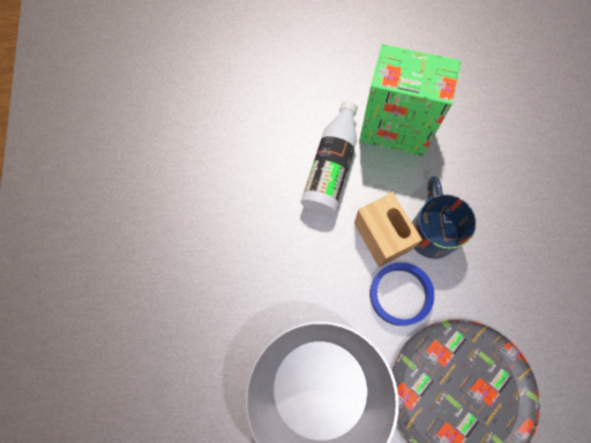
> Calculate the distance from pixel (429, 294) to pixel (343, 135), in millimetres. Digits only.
280
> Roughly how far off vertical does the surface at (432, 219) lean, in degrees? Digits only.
90
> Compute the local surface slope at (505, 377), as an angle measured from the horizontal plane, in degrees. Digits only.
0
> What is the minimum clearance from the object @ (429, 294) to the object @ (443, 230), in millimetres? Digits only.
25
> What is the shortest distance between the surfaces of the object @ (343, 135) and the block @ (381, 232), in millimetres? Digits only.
32
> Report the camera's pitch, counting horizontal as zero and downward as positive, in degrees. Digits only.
74
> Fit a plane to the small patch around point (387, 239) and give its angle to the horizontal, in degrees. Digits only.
0
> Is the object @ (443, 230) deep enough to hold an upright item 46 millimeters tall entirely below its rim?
Yes
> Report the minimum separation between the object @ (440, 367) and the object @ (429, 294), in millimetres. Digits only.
10
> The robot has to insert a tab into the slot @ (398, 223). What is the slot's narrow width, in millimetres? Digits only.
21
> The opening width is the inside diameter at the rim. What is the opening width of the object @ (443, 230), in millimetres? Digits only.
78
